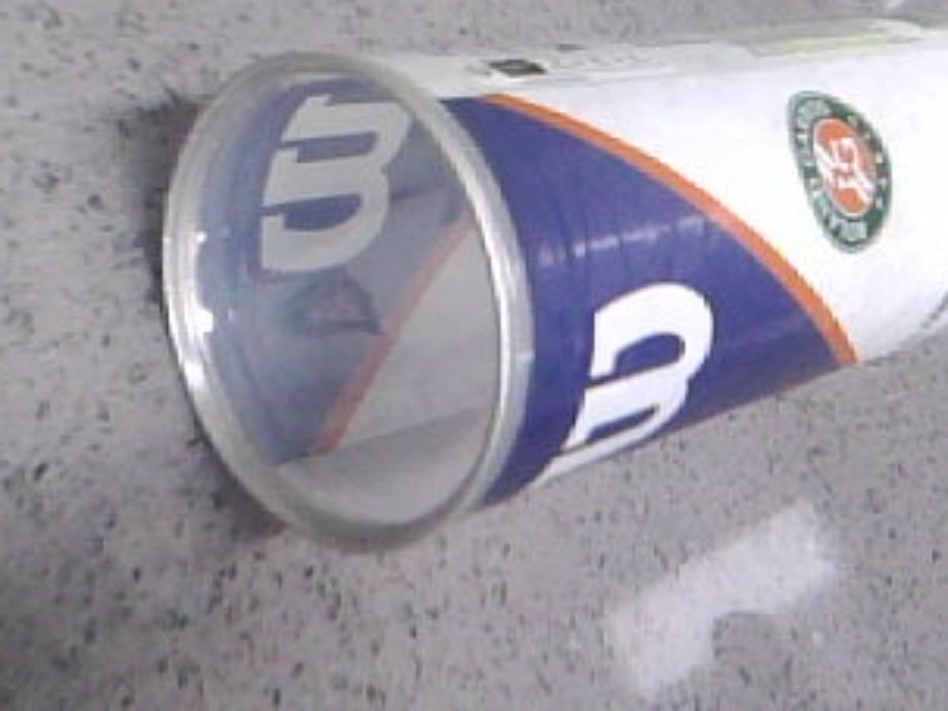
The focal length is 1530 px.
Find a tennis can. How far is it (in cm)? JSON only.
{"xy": [430, 299], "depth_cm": 29.3}
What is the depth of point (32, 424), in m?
0.23
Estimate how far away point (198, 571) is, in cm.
24.0
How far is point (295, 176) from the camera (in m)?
0.28
